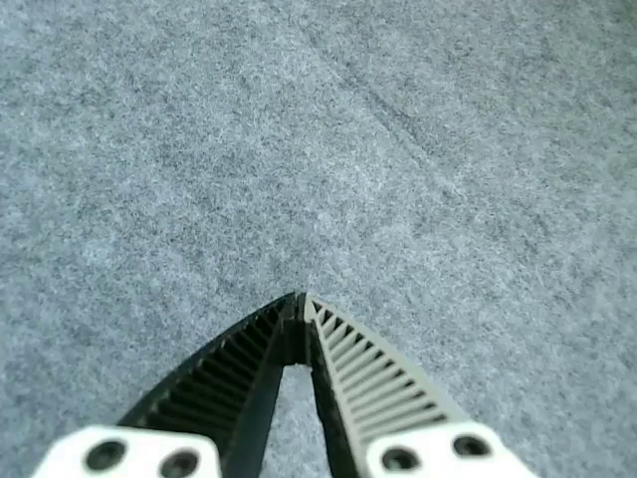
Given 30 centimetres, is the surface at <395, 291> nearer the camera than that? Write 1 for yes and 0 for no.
1

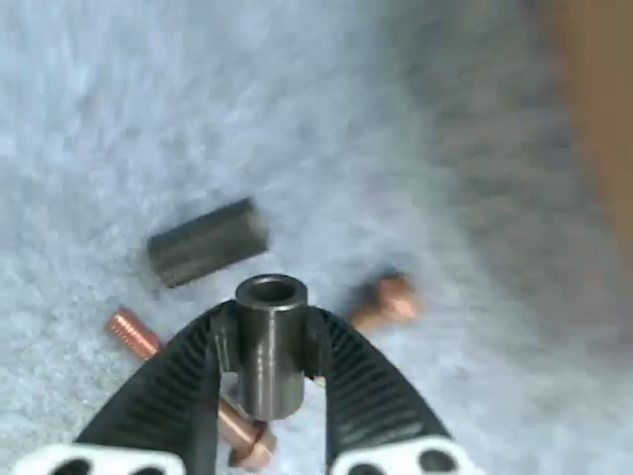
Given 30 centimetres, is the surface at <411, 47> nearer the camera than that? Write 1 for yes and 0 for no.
1

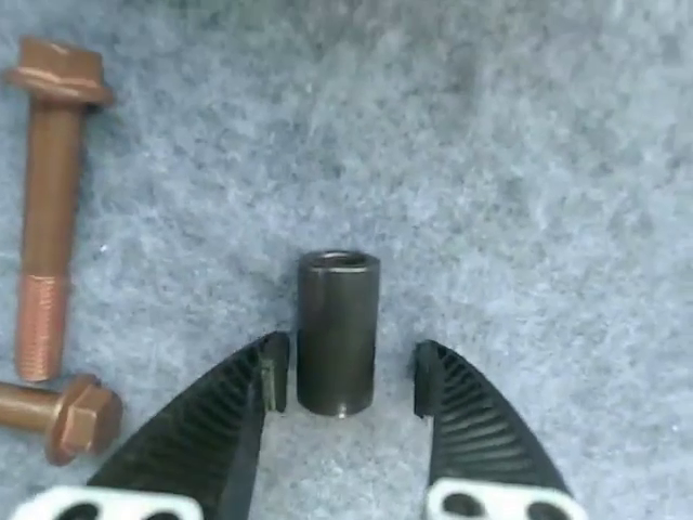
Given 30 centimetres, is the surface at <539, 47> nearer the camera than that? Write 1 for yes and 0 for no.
1

